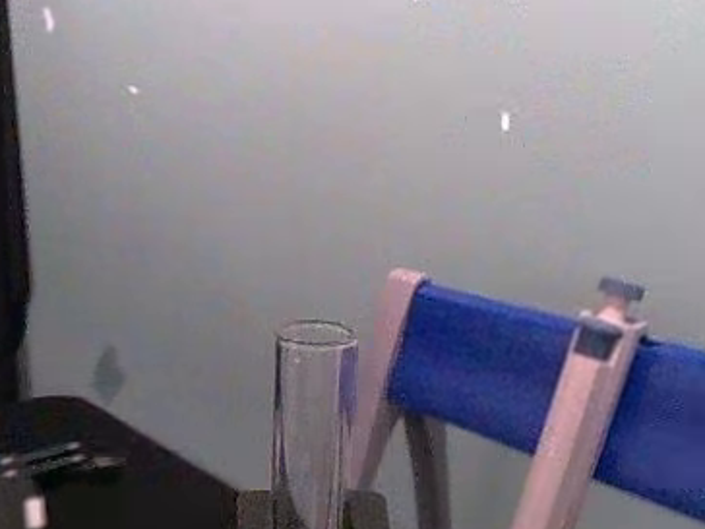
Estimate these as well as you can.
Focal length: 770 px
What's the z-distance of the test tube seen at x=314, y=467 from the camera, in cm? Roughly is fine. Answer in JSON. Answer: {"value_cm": 14}
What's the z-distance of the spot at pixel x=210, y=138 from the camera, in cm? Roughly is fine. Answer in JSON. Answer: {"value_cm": 70}
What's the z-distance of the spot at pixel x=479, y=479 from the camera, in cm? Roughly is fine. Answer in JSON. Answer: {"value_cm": 54}
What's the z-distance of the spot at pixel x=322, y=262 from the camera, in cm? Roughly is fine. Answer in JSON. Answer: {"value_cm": 62}
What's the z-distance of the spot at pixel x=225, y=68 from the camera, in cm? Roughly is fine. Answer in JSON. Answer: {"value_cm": 68}
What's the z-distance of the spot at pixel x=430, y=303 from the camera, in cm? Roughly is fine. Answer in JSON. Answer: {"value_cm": 43}
